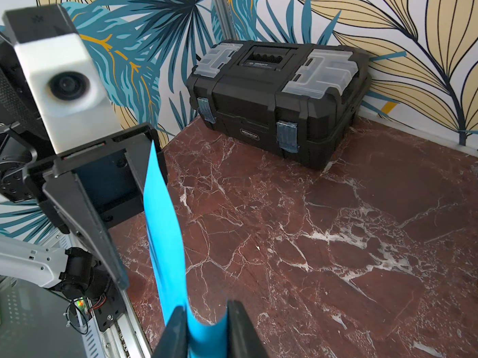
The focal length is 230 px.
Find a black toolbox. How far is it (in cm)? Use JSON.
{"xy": [274, 98], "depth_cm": 46.9}
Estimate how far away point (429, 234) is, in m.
0.406
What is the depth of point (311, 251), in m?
0.463
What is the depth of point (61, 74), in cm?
12.5
